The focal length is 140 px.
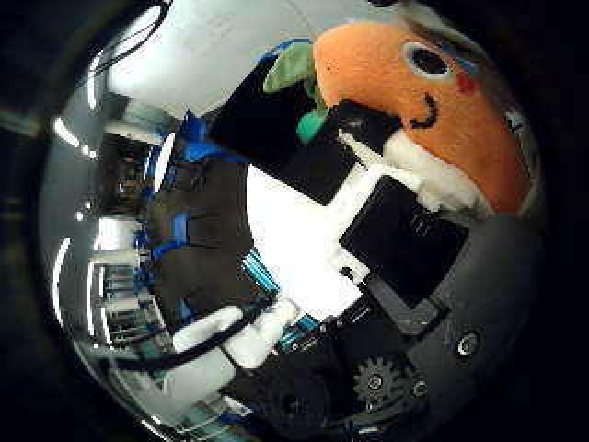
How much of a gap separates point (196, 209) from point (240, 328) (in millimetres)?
2709

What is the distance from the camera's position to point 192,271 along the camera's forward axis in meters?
2.309

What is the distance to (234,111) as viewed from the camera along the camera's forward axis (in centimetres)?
29.6

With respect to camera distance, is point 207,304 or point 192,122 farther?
point 207,304

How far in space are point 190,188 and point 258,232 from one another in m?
2.774

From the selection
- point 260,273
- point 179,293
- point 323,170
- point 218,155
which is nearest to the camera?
point 323,170

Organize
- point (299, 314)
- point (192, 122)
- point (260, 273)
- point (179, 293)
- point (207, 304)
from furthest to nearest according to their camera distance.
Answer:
1. point (179, 293)
2. point (207, 304)
3. point (192, 122)
4. point (260, 273)
5. point (299, 314)

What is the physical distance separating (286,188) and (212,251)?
207.4 cm

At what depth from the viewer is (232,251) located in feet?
5.997

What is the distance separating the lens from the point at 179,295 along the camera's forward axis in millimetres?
2641

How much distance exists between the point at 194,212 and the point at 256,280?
250.7cm

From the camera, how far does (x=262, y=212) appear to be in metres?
0.539

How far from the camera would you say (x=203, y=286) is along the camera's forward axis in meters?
2.119

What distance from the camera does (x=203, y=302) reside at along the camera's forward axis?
83.38 inches

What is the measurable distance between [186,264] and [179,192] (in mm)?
1763

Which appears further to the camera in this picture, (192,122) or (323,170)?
(192,122)

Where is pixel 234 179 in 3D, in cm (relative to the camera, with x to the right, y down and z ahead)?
(-83.6, -56.2, 194.2)

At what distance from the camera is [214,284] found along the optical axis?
77.86 inches

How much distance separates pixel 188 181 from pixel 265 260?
3.175 meters

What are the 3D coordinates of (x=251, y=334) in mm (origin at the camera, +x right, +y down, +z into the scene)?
(-104, 310, 287)

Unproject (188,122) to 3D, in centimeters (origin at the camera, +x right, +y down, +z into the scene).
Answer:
(-127.8, -118.7, 124.7)

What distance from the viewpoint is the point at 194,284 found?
7.450ft

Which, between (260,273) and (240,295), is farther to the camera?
(240,295)
